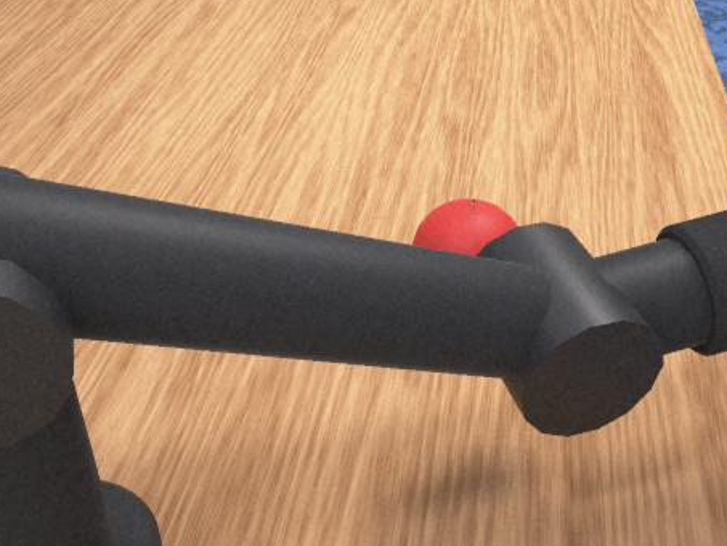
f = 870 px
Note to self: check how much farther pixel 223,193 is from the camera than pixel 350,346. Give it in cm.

Approx. 36.6 centimeters

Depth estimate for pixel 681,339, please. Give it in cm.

Approx. 43.6 centimeters

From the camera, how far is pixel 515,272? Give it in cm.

Approx. 41.7 centimeters

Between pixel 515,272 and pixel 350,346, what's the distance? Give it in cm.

Approx. 9.6 centimeters

